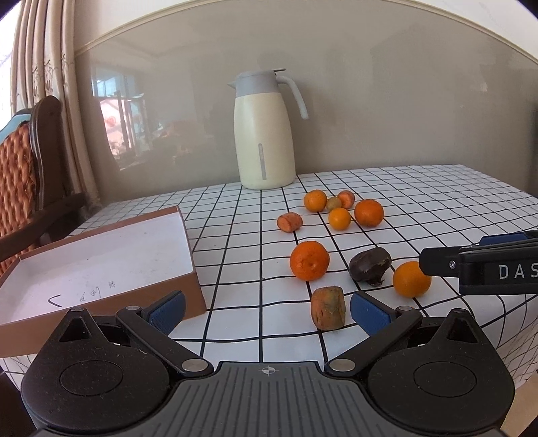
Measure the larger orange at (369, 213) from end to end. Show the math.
Physical span: about 3.8 cm
Opposite edges: (369, 199), (369, 227)
Span in pixels = 227 - 199 = 28 px
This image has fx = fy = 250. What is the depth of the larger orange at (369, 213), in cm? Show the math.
Depth = focal length * physical span / span in pixels = 250 * 3.8 / 28 = 33.9 cm
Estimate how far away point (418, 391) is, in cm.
4.4
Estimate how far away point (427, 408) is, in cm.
3.8
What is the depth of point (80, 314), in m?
0.073
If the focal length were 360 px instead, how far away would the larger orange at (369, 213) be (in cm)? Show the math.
Depth = focal length * physical span / span in pixels = 360 * 3.8 / 28 = 48.9 cm
